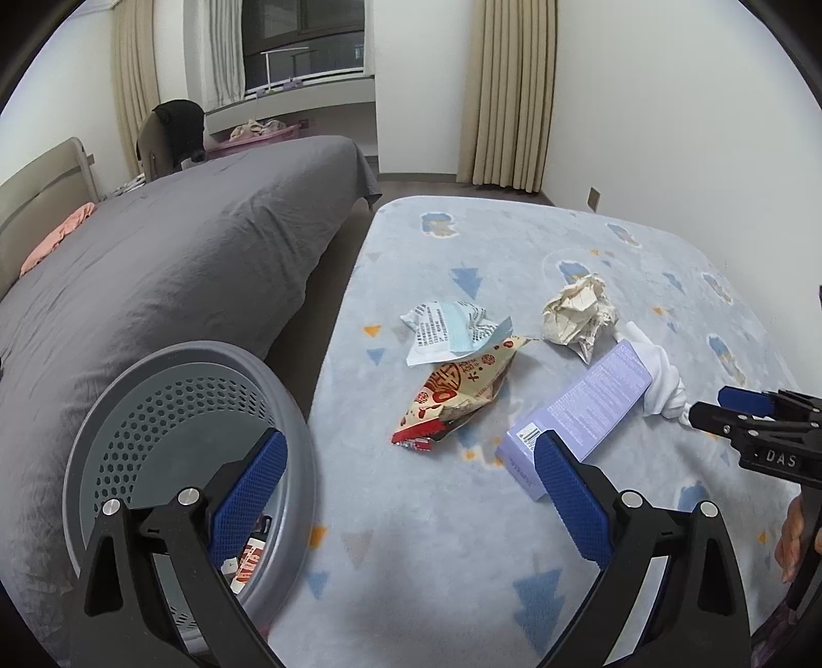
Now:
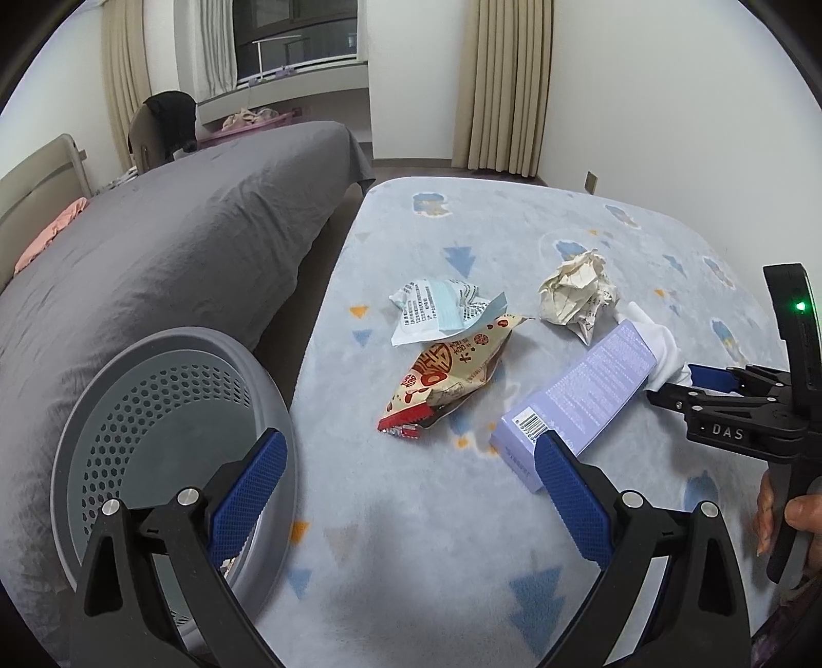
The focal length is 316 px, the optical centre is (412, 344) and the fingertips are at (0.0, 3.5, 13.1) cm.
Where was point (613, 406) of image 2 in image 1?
[610, 421]
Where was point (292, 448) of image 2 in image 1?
[310, 458]
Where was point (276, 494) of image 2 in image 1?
[296, 501]
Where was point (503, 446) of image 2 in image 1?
[508, 458]
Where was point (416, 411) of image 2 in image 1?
[429, 426]
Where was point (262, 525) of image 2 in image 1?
[284, 530]
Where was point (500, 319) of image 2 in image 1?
[506, 341]
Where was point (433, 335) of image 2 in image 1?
[445, 356]
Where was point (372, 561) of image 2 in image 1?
[386, 564]
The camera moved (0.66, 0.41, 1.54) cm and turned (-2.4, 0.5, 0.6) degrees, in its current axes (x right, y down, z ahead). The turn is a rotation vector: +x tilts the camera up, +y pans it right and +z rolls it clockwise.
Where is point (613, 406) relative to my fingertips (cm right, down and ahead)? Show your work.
Match in image 1: (610, 421)
Lens distortion: too large to triangulate
Depth ≈ 16.1 cm
Right of the camera ≈ 12.3 cm
Down from the camera ≈ 3.8 cm
From the fingertips = (right, down, depth) - fingertips = (12.3, 3.8, 16.1) - (0.0, 3.5, 13.1) = (12.3, 0.3, 3.0) cm
Between the fingers? no
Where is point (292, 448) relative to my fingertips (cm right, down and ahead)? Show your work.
Match in image 1: (310, 458)
Lens distortion: too large to triangulate
Depth ≈ 17.2 cm
Right of the camera ≈ -7.2 cm
Down from the camera ≈ 6.2 cm
From the fingertips = (right, down, depth) - fingertips = (-7.2, 6.2, 17.2) - (0.0, 3.5, 13.1) = (-7.2, 2.7, 4.1) cm
Between the fingers? no
